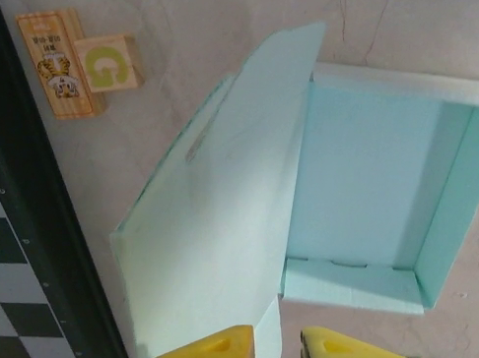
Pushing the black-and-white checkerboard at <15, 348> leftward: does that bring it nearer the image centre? No
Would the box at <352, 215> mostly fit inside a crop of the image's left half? No
